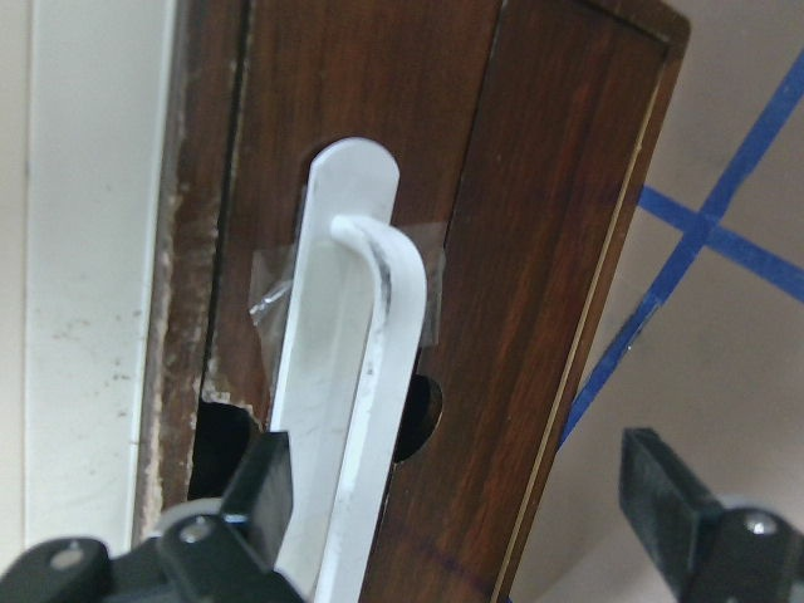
TCP correction for the long white bar handle at (356, 314)	Left 2.9 cm and up 3.0 cm.
remaining TCP advance to the long white bar handle at (356, 314)	2.3 cm.
